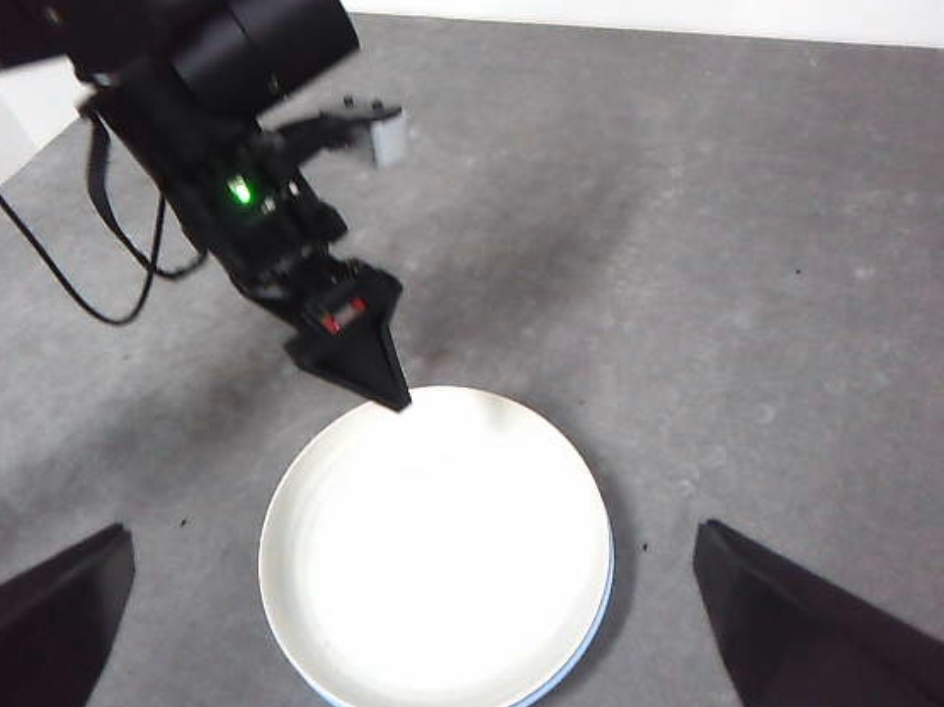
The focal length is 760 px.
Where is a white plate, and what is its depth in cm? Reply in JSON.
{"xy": [436, 542], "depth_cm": 46.2}
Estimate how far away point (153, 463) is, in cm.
55.4
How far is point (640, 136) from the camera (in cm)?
65.5
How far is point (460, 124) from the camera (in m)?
0.724
